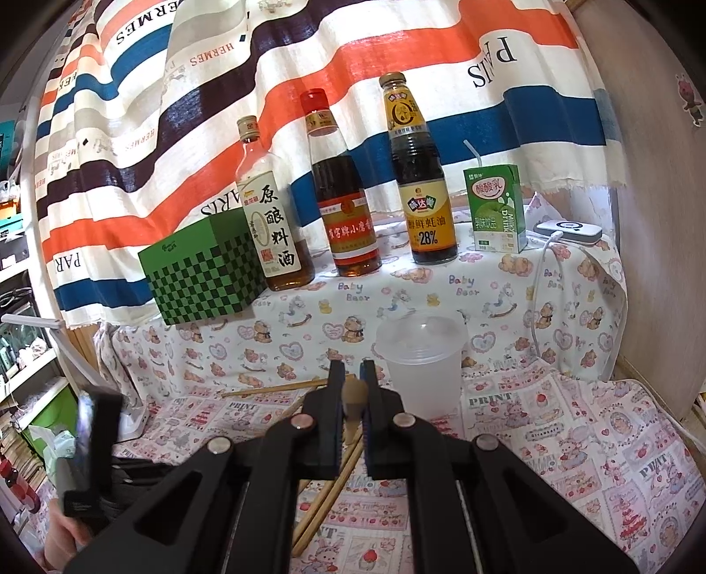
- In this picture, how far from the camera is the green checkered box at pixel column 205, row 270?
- 31.6cm.
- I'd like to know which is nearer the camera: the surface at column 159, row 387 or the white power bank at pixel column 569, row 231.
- The white power bank at pixel column 569, row 231.
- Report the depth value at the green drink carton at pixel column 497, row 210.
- 27.9cm.
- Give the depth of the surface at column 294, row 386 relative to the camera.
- 39.1cm.
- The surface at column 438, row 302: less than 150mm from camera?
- No.
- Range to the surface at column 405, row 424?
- 7.5cm.
